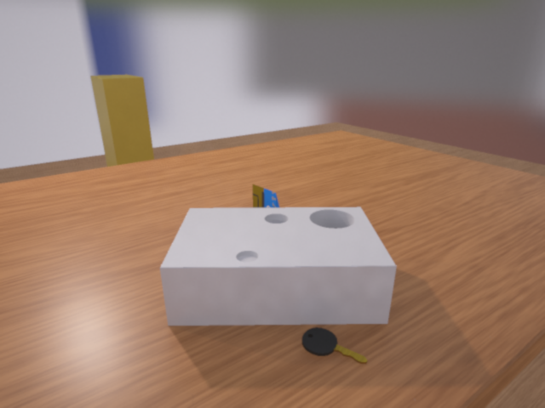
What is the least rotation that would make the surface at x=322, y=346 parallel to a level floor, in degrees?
0
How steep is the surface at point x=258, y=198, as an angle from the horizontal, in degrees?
90
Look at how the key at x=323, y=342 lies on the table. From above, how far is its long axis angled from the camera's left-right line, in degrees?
15
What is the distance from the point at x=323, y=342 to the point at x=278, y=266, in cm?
7
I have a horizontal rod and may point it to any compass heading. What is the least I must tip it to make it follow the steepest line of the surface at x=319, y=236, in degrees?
0
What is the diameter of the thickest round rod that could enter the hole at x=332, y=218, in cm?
5
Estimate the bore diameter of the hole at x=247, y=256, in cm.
2
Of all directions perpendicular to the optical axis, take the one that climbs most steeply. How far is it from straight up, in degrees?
23
